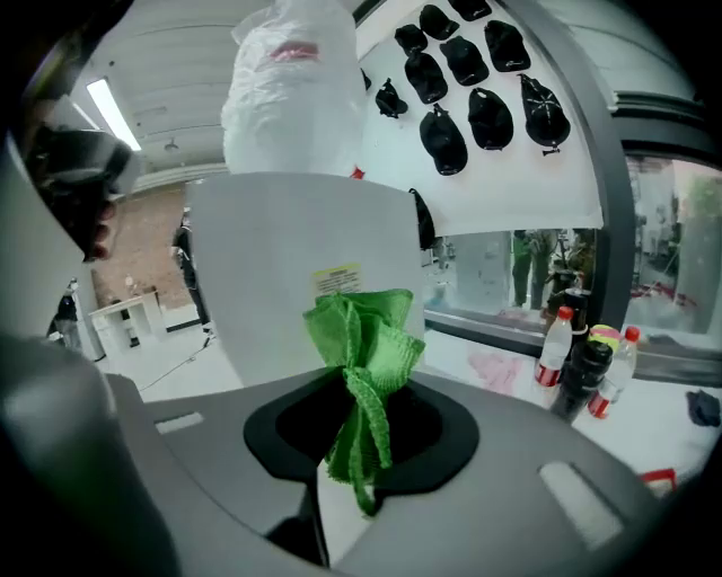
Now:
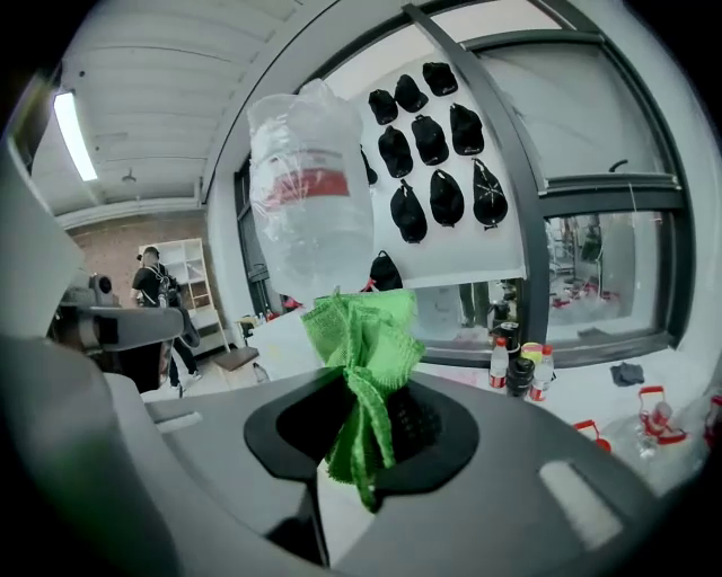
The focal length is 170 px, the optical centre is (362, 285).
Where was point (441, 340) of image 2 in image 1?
[481, 313]
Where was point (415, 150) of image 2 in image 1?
[448, 71]
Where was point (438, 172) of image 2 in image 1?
[477, 91]
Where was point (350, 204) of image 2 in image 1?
[316, 66]
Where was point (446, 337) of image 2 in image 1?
[487, 310]
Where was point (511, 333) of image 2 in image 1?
[580, 302]
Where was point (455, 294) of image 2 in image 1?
[504, 249]
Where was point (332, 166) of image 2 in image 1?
[298, 41]
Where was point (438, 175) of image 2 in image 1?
[477, 93]
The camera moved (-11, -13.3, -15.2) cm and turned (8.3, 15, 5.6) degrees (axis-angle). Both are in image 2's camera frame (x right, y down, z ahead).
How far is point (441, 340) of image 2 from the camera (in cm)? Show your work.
Match in image 1: (481, 313)
Lens distortion: too large to triangulate
Estimated depth ≈ 87.6 cm
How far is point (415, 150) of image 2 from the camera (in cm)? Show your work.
Match in image 1: (448, 71)
Lens distortion: too large to triangulate
Estimated depth ≈ 65.6 cm
